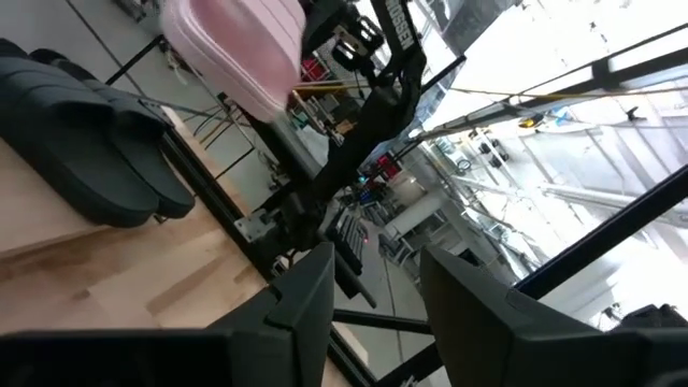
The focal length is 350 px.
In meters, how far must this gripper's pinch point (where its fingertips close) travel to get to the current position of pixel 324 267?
0.029

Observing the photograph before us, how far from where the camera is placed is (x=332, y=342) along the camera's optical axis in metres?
0.709

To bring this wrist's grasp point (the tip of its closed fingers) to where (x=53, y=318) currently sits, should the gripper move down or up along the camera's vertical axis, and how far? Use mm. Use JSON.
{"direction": "down", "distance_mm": 88}

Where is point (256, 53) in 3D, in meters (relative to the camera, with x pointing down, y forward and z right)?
(-0.097, 0.234, -0.061)

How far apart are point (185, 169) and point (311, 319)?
2.211 ft

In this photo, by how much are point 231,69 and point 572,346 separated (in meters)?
0.220

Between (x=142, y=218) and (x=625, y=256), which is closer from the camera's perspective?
(x=142, y=218)

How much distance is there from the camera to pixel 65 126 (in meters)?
0.343

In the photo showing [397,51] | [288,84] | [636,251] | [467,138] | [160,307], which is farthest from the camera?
[467,138]

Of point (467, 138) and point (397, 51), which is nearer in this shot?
point (397, 51)

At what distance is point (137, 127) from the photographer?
44.8cm

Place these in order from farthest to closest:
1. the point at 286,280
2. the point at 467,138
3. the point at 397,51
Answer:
the point at 467,138 → the point at 397,51 → the point at 286,280

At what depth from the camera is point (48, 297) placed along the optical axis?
313 millimetres

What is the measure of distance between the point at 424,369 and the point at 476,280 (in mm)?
697

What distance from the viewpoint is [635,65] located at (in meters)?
1.571

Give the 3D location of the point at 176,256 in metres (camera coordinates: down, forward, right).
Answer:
(0.086, 0.506, -0.249)

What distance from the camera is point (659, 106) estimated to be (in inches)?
102.06

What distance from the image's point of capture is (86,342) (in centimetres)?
3.5

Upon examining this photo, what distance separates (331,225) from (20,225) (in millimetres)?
829

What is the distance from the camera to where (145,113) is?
443 millimetres

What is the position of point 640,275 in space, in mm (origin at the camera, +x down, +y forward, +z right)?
(790, 3472, 2954)

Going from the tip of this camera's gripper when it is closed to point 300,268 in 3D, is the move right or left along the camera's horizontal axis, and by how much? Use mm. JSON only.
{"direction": "left", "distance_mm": 21}

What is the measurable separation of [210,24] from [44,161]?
0.235m

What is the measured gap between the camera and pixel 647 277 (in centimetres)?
345.5

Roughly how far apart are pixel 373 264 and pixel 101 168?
3.245ft

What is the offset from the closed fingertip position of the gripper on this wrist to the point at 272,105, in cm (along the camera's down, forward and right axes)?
(-8.2, 13.2, -6.2)

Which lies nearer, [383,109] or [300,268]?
[300,268]
